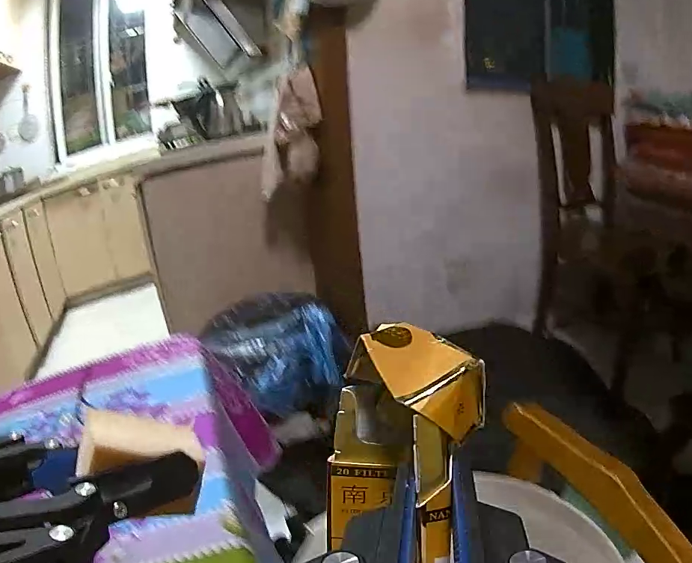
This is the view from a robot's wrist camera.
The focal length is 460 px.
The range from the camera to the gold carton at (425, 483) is 10.2 cm.
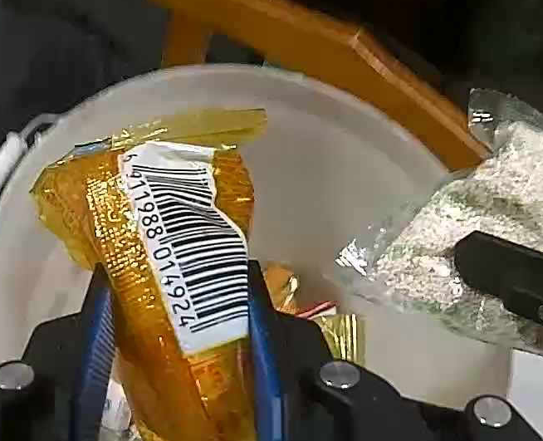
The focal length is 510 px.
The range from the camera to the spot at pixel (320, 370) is 8.4 cm.
